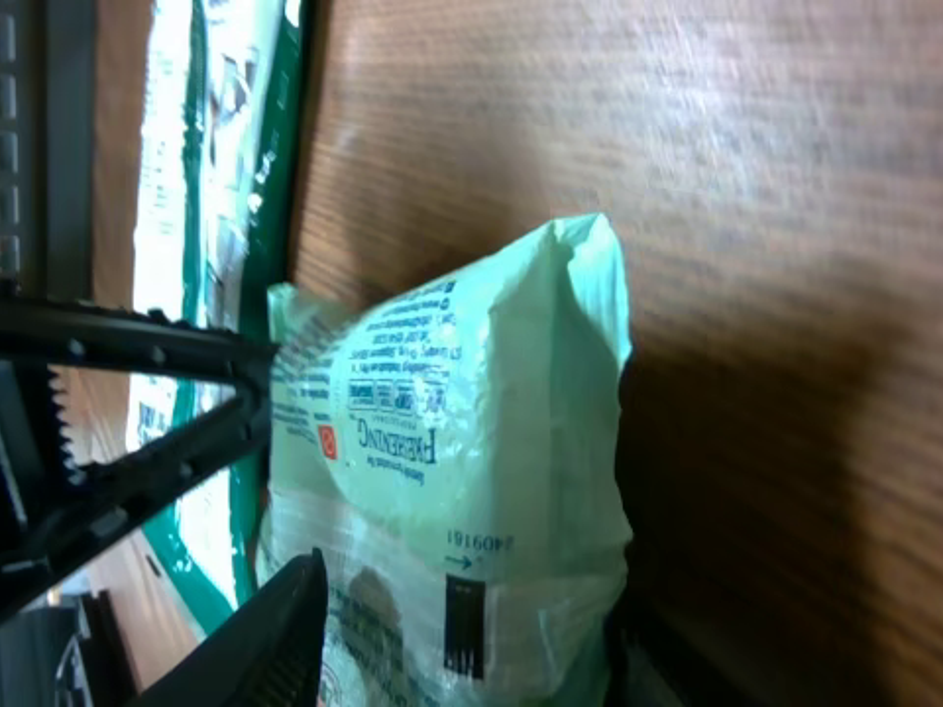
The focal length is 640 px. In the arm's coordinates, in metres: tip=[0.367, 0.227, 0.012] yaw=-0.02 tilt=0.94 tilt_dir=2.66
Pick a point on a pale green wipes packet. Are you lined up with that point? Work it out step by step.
Pale green wipes packet: at (444, 393)
Where the gripper would land if it went straight down: (448, 585)
Error right in the image: about 0.011 m
Error up in the image: about 0.030 m
Image right, in the arm's axes = (cos(yaw), sin(yaw)) = (cos(-0.02), sin(-0.02)) = (1.000, -0.020)
Image up, in the arm's axes = (-sin(yaw), cos(yaw)) = (0.020, 1.000)
Move = error right * image right + error up * image up = 0.011 * (1.000, -0.020) + 0.030 * (0.020, 1.000) = (0.012, 0.030) m
Target = tip + move = (0.367, 0.227) + (0.012, 0.030) = (0.379, 0.257) m
Distance to move = sqrt(0.012^2 + 0.030^2) = 0.032 m
Lined up (within 0.02 m)? 0.032 >= 0.02, so no
